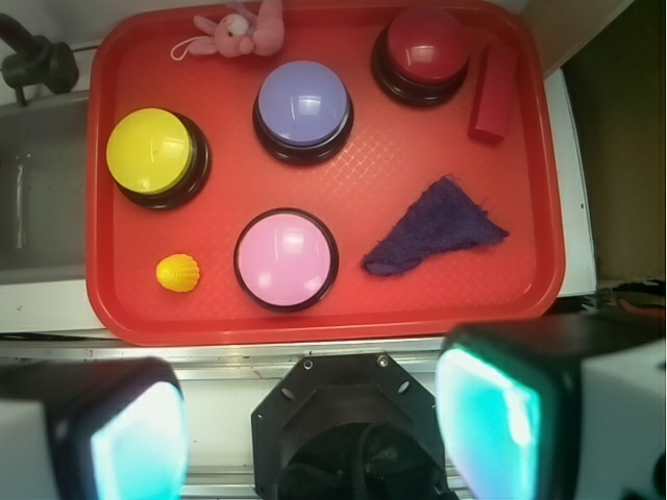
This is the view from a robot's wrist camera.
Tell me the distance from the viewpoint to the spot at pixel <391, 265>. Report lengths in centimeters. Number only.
29.2
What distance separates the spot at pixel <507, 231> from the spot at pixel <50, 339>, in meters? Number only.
0.428
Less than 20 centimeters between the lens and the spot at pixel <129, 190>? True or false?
false
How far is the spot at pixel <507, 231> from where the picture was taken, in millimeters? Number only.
290
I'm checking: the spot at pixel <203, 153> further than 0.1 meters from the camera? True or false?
true
